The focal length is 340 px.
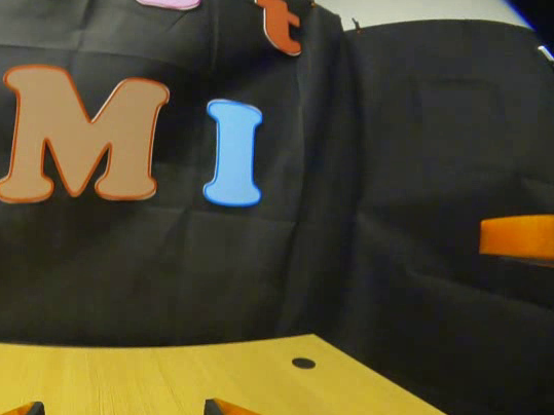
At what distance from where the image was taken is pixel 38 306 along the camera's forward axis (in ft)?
1.61

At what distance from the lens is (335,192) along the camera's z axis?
2.748 feet

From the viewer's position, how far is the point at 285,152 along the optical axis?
0.81 m

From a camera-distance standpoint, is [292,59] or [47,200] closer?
[47,200]

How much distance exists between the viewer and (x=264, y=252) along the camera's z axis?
30.74 inches

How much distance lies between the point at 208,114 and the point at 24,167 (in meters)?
0.41

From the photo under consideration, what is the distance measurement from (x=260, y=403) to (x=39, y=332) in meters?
0.49

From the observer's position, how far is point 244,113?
73.2 cm

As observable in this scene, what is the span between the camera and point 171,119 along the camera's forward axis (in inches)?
25.02

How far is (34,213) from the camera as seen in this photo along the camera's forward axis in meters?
0.47

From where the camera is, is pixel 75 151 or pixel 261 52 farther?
pixel 261 52

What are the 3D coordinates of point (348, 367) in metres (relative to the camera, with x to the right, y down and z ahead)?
(0.191, 0.362, 0.621)

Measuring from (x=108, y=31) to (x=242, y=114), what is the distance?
0.36 meters

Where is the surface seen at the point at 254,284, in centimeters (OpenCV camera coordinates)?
(-4.9, 20.6, 76.7)

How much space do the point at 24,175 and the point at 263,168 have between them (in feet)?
1.73

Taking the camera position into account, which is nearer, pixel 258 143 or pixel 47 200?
pixel 47 200

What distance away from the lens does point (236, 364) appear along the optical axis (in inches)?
21.95

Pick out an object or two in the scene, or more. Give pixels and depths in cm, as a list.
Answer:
- wooden desktop [126,385]: 39.5 cm
